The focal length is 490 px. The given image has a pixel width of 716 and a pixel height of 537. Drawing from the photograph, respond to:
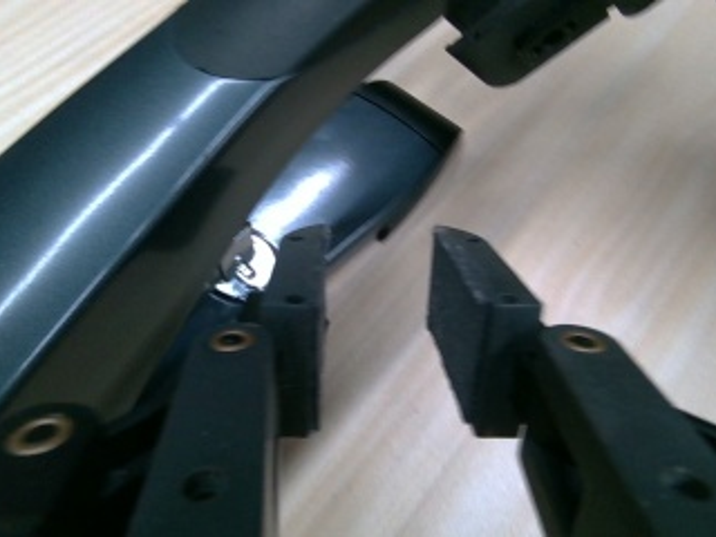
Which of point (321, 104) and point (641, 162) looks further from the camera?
point (641, 162)

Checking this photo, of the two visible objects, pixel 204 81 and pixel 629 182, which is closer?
pixel 204 81

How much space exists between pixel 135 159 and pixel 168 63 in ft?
0.062

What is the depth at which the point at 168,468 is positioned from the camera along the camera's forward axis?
0.172 feet

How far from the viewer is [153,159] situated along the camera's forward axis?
80 mm

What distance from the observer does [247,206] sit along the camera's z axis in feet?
0.325

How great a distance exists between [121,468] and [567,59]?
0.807 feet

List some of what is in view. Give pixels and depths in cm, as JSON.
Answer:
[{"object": "dark grey plastic stapler", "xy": [130, 211], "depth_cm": 7.8}]

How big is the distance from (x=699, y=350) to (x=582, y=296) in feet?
0.139

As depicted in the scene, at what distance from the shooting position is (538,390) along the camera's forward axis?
0.078 metres

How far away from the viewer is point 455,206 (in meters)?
0.186

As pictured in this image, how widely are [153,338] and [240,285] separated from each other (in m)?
0.061

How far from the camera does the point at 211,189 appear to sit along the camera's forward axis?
0.086m

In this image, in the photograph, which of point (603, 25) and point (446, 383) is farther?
point (603, 25)

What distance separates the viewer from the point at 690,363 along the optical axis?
0.548ft

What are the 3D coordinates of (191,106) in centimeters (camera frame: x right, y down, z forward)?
(-2.9, -2.8, 8.2)

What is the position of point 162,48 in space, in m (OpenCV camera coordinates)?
(-0.035, -0.040, 0.086)

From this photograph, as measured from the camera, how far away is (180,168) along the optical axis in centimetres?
8.1
